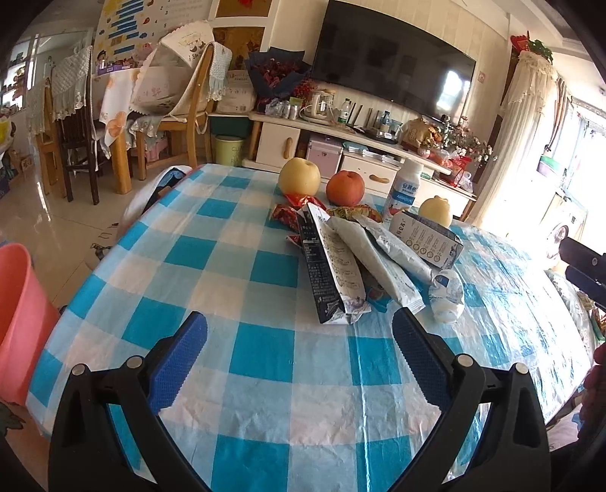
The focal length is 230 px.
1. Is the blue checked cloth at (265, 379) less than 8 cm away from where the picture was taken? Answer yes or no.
no
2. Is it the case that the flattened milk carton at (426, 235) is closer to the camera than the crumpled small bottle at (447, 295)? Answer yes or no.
no
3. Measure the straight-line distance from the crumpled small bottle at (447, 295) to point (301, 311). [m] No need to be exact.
0.21 m
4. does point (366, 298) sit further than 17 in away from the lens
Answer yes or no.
no
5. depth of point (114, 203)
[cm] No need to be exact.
104 cm
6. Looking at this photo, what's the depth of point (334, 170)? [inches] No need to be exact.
56 in
